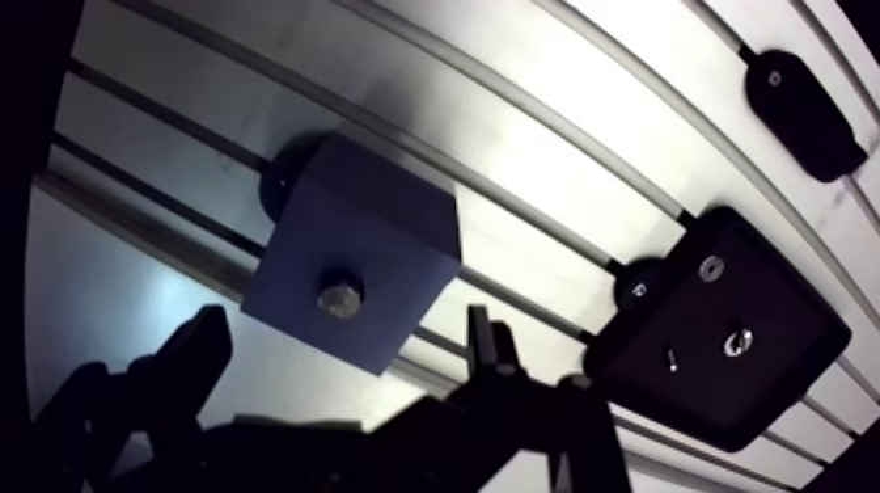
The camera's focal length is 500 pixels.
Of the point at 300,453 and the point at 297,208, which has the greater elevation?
the point at 300,453

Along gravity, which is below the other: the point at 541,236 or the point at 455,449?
the point at 541,236

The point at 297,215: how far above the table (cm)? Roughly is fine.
7 cm

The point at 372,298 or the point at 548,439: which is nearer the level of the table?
the point at 372,298

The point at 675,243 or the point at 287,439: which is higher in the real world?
the point at 287,439

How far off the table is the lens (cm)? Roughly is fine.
25 cm

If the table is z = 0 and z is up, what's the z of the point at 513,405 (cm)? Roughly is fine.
17 cm

